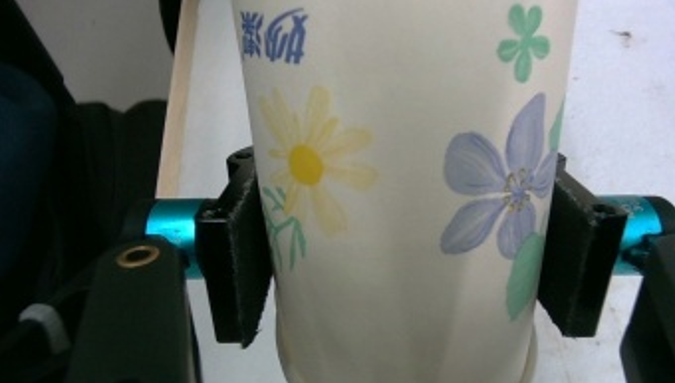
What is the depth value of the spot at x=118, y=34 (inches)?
About 45.8 in.
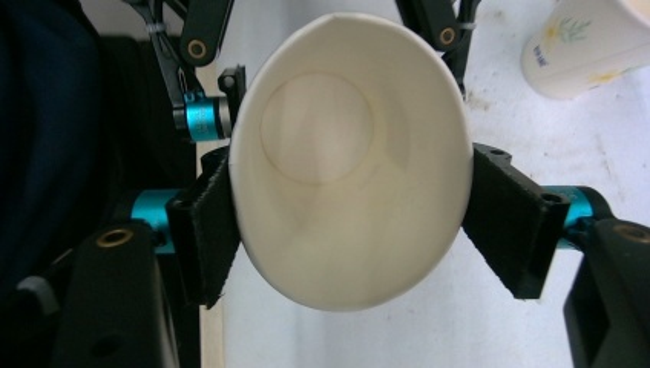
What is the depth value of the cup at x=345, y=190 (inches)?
About 5.3 in.
